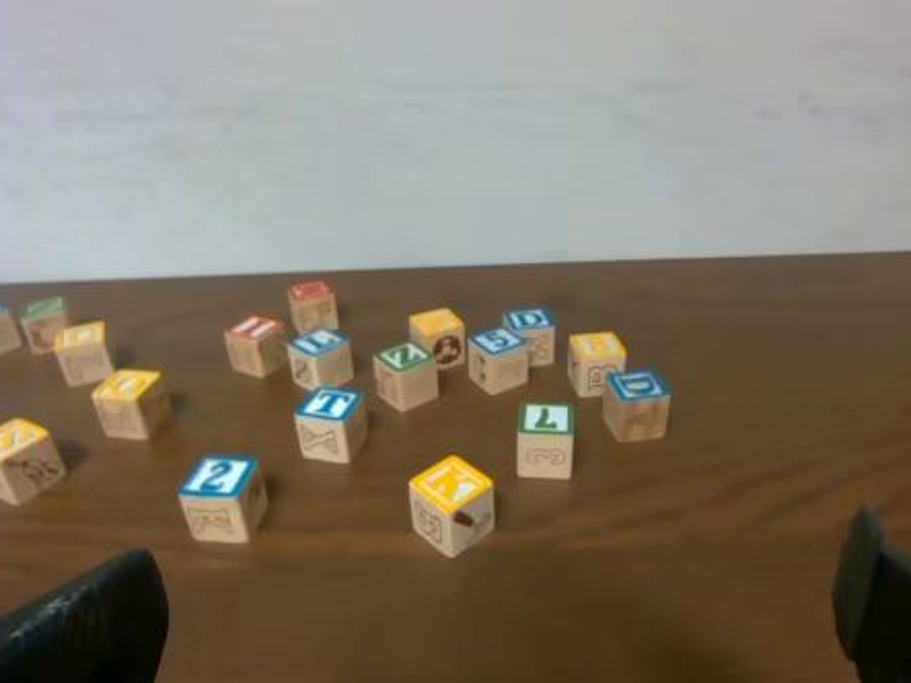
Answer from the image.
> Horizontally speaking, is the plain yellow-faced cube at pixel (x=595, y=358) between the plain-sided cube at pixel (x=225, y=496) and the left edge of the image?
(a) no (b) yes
(a) no
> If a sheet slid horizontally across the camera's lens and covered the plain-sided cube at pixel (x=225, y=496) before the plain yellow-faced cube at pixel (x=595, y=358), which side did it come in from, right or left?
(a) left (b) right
(a) left
